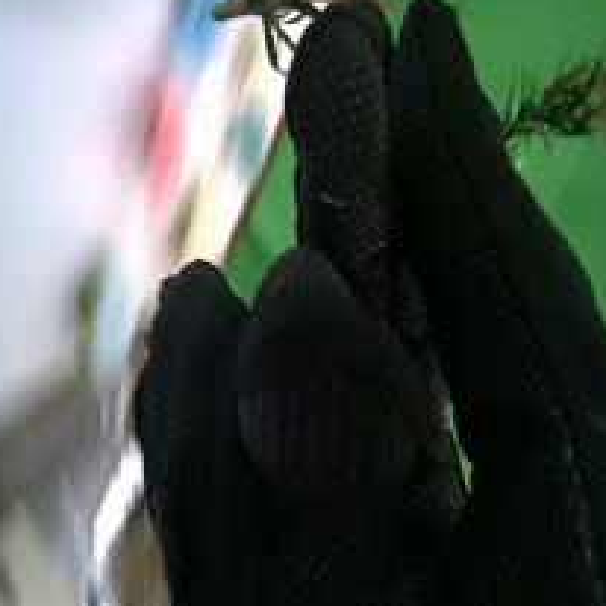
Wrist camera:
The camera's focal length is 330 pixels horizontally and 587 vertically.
camera-to-surface at 139,236 minus camera-to-surface at 54,304?
Answer: 1.7 inches
If you stretched a string from the surface at 139,236 straight to the surface at 210,172, how long would it be?
Answer: 2.9 inches
Tell me how far it is between the surface at 130,227 and the surface at 54,304.
Answer: 2.2 inches
